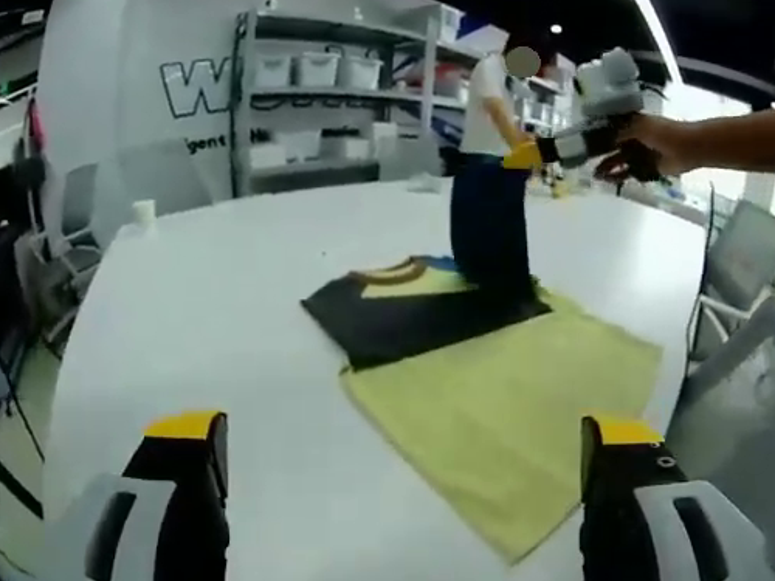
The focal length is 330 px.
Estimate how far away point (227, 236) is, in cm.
66.9
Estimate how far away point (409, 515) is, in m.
0.188
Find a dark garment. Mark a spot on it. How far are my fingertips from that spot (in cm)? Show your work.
Where the fingertips would meet: pixel (404, 400), depth ≈ 12.4 cm
Dark garment: pixel (489, 242), depth ≈ 40.2 cm
Forward = object depth − fingertip depth = 40.2 − 12.4 = 27.8 cm
Right of the fingertips ≈ 10.0 cm
Down from the fingertips ≈ -8.9 cm
Straight-line distance = √(forward² + right² + down²) = √(27.8² + 10.0² + (-8.9)²) = 30.9 cm
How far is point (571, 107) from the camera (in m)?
4.373
